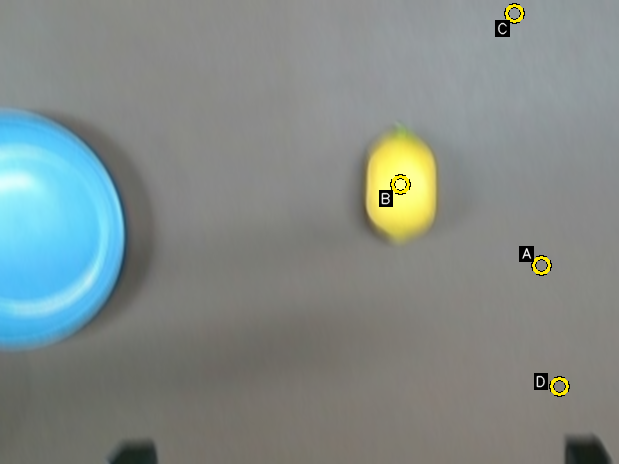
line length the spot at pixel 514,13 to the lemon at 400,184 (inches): 7.2
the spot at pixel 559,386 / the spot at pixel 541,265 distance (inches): 4.4
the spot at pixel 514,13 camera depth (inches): 22.4
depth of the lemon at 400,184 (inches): 21.4
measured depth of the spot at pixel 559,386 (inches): 23.8
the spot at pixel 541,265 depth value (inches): 23.4
